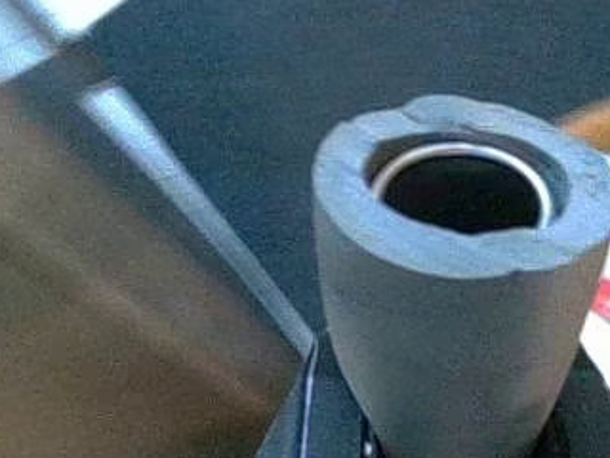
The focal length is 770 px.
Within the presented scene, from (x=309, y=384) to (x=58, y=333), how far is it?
0.489 meters

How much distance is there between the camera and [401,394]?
0.068 meters

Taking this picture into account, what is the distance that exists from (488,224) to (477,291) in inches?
0.71

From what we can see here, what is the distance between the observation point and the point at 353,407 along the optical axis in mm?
76

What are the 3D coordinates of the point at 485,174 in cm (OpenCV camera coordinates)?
(1.7, -0.5, 7.3)

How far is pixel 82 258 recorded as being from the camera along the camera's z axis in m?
0.508

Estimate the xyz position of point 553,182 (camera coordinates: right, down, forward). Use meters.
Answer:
(0.022, -0.004, 0.068)

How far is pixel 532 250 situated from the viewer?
0.060 m

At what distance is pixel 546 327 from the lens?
0.062 metres

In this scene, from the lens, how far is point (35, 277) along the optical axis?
49.6 centimetres

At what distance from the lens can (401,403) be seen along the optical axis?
0.227 feet

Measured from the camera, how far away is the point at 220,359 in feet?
2.161

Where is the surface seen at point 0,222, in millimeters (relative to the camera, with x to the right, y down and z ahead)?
(-175, -4, 459)

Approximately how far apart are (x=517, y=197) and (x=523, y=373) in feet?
0.056

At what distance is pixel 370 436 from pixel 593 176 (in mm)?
32

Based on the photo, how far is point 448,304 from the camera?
2.36 inches
